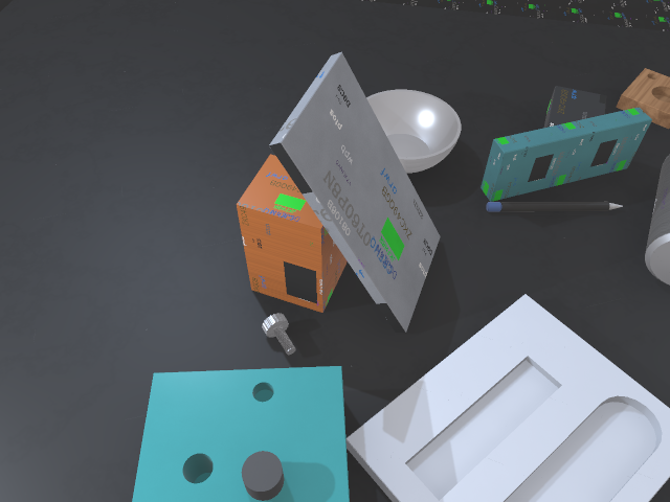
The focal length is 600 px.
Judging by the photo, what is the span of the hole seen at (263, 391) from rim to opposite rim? about 0.5 inches
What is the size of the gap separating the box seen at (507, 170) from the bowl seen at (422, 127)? about 1.3 inches
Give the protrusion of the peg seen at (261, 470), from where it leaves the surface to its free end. about 0.6 inches
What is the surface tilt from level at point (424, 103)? about 75°
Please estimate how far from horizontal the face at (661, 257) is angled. about 90°
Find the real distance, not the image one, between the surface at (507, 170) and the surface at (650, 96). about 9.0 inches
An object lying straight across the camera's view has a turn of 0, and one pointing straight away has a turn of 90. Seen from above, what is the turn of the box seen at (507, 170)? about 18°
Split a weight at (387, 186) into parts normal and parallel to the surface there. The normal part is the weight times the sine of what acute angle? about 30°
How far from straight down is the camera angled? about 40°
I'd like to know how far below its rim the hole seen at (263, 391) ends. about 0.4 inches
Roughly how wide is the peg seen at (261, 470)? about 0.9 inches
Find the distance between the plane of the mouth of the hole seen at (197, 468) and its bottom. about 1.3 inches
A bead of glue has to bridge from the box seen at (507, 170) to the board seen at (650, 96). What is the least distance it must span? about 3.0 inches
